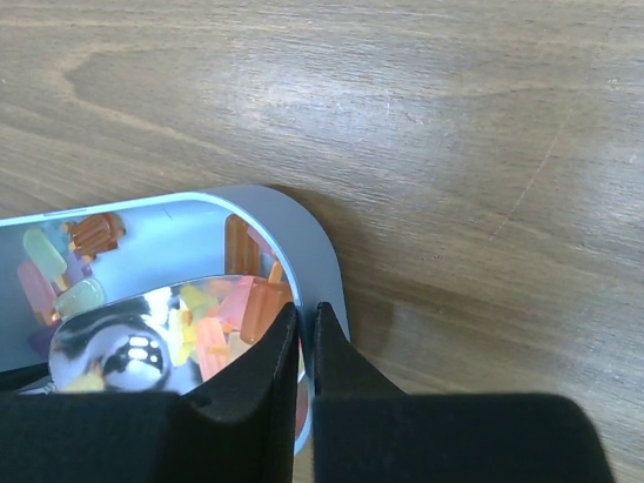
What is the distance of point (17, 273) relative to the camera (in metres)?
0.23

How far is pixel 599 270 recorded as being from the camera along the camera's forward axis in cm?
14.3

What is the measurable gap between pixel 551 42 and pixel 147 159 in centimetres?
16.5

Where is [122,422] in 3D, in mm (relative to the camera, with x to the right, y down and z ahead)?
(-15, 13, 33)

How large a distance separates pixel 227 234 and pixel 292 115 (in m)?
0.05

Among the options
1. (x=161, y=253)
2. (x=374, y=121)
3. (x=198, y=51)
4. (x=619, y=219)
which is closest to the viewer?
(x=619, y=219)

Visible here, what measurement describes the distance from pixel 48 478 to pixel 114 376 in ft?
0.61

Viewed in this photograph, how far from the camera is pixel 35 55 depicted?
225 millimetres

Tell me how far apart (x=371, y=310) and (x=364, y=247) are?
2.5 centimetres

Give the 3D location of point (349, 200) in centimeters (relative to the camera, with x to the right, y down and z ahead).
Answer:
(1.0, -1.5, 17.3)

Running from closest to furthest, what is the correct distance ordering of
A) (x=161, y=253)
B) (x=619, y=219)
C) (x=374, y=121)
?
(x=619, y=219)
(x=374, y=121)
(x=161, y=253)

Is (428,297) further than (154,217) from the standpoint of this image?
No

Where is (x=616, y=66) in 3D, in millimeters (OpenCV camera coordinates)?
(84, -50, 130)

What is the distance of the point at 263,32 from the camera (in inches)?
6.82

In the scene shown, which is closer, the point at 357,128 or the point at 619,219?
the point at 619,219

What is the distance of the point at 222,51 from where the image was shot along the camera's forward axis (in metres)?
0.18

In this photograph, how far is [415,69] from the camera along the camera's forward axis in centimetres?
15.3

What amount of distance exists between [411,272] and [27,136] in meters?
0.21

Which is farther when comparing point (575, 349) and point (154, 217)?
point (154, 217)

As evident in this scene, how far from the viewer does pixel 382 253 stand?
0.17m

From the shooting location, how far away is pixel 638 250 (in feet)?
0.45

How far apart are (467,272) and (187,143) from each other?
0.413 ft

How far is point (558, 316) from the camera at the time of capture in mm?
150
